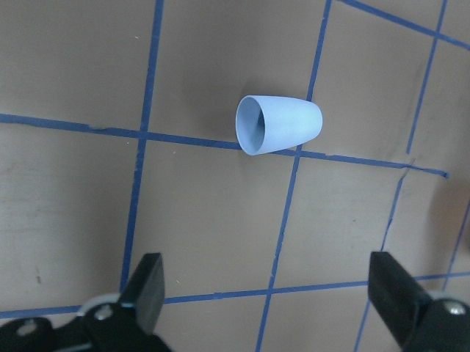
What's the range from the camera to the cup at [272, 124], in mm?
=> Roughly 428 mm from the viewpoint.
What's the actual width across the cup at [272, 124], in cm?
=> Looks like 6.9 cm.
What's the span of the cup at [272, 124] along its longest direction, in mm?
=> I'd guess 120 mm.
